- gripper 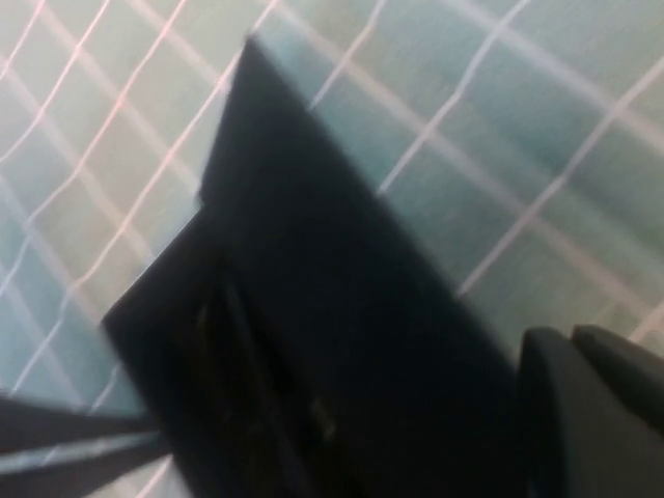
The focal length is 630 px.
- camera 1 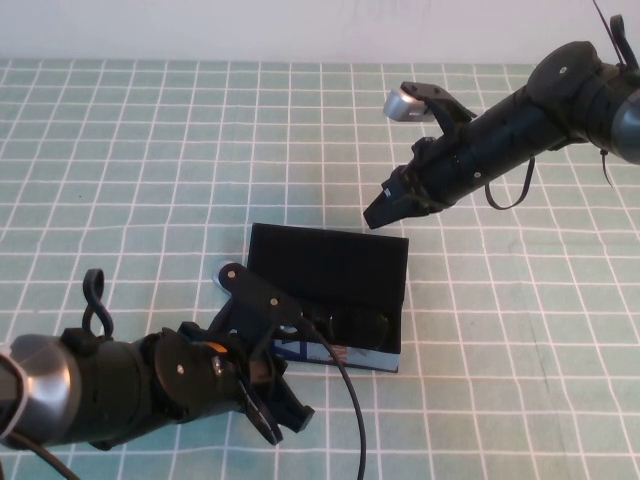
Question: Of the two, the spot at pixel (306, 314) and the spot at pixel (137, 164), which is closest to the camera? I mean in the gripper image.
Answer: spot at pixel (306, 314)

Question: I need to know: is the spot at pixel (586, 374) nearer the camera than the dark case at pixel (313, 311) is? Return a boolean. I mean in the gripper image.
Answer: true

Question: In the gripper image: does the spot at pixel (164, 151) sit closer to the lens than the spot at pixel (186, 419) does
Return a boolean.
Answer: false

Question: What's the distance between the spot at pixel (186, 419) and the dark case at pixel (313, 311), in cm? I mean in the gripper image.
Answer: 6.7

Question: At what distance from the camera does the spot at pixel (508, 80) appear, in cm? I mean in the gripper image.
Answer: 24.1

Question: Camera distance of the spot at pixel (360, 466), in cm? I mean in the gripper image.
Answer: 20.3

